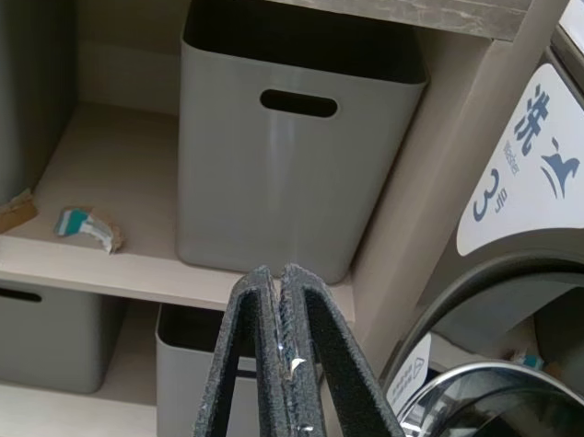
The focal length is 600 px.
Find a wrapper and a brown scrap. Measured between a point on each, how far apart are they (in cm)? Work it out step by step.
Wrapper: at (87, 227), depth ~ 78.7 cm
Brown scrap: at (6, 220), depth ~ 77.3 cm
Gap across the image ~ 10.2 cm
Depth gap = 78.7 - 77.3 = 1.4 cm
Distance = sqrt(gap across the image**2 + depth gap**2) = sqrt(10.2**2 + 1.4**2) = 10.3 cm
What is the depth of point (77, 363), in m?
1.01
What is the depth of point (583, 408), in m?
0.30
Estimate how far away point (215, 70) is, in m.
0.58
